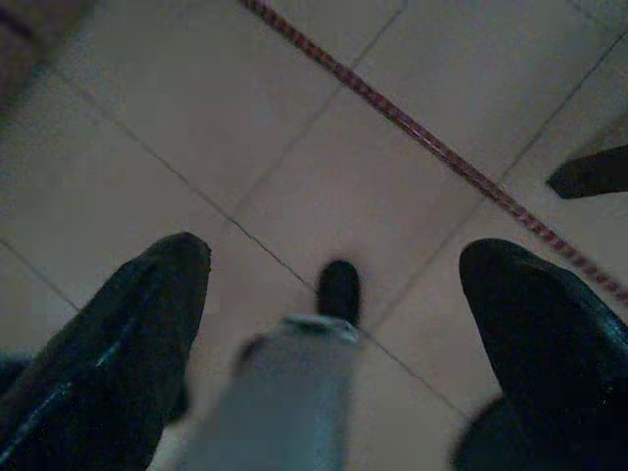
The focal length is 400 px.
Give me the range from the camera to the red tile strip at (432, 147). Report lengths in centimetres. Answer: Its depth is about 63.3 cm.
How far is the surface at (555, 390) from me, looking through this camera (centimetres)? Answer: 6.7 cm.
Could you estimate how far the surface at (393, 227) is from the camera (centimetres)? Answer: Roughly 64.1 cm.
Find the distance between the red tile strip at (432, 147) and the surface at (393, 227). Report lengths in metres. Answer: Best guess: 0.143 m.
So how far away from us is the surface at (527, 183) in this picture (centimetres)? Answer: Depth: 62.1 cm.
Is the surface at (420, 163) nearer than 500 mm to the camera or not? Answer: no
